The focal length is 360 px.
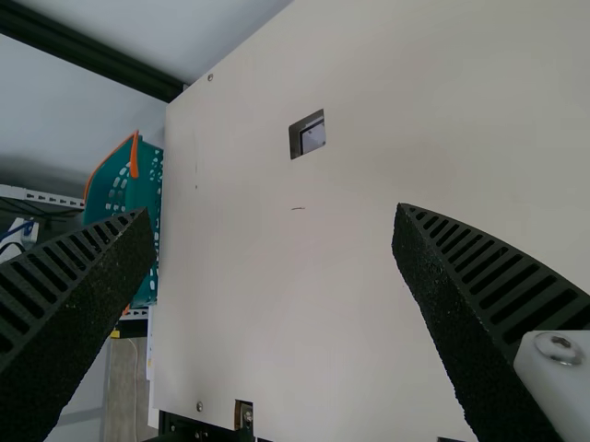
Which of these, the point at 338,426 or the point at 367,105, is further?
the point at 367,105

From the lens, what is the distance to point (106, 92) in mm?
822

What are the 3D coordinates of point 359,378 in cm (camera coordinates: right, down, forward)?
(6.6, 16.5, 37.5)

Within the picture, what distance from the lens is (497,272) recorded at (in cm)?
7.5

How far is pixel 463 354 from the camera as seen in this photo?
75 mm

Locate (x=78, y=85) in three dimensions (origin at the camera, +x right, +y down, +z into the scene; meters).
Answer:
(-0.479, -0.299, 0.790)

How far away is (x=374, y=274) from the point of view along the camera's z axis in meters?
0.38

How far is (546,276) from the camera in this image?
0.07 m

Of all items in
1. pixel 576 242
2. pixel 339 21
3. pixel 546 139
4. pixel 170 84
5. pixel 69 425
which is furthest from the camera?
pixel 69 425

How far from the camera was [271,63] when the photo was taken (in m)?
0.55

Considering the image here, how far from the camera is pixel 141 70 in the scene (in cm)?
70.9

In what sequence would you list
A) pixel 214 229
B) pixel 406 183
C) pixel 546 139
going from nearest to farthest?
1. pixel 546 139
2. pixel 406 183
3. pixel 214 229

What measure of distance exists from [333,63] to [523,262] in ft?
1.45

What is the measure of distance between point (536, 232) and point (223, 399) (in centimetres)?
45.0

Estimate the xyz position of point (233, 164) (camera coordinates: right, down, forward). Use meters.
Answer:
(-0.100, -0.090, 0.581)

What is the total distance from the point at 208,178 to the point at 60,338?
57.3 cm

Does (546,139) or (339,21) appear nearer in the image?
(546,139)

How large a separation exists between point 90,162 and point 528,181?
48.92 inches

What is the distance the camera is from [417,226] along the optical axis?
97 mm

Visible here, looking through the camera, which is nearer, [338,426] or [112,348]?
[338,426]

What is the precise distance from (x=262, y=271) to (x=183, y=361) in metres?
0.24

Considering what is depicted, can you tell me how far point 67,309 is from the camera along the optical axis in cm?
7.2

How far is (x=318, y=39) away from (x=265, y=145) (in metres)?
0.16
